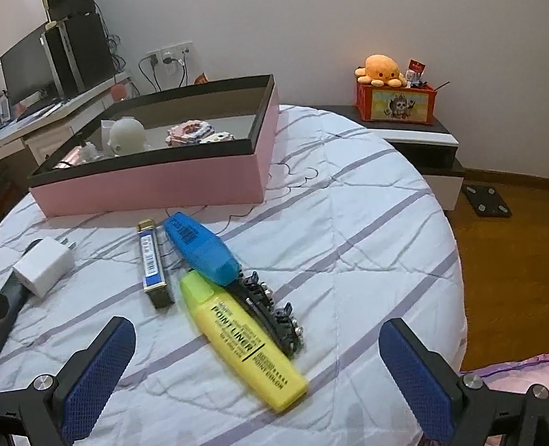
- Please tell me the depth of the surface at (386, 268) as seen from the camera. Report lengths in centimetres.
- 18.2 cm.
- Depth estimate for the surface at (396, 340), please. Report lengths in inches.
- 3.7 in.
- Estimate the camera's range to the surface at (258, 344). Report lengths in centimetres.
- 13.8 cm.
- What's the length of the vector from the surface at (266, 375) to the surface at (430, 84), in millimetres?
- 1490 mm.
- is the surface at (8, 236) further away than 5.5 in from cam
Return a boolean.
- True
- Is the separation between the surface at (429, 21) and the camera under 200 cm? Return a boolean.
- True
